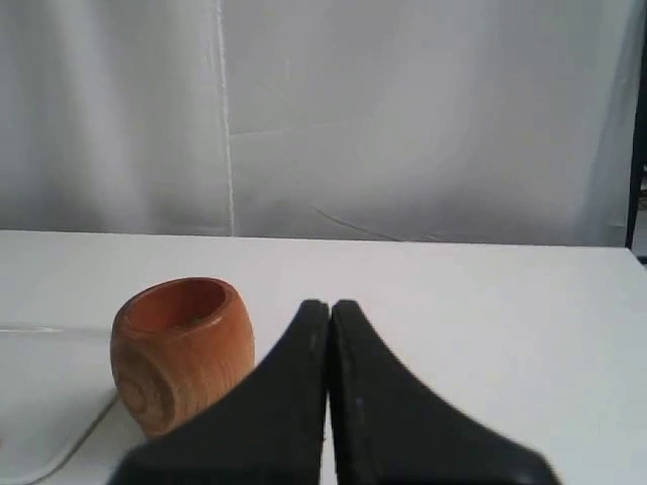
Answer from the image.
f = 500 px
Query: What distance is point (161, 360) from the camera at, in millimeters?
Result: Approx. 330 mm.
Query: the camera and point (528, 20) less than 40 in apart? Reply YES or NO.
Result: YES.
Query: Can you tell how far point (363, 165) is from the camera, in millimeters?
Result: Approx. 791 mm.
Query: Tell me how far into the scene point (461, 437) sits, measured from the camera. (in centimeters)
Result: Approx. 6.1 cm.
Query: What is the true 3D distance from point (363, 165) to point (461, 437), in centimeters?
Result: Approx. 74.0 cm.
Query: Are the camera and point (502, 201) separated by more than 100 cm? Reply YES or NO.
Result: NO.
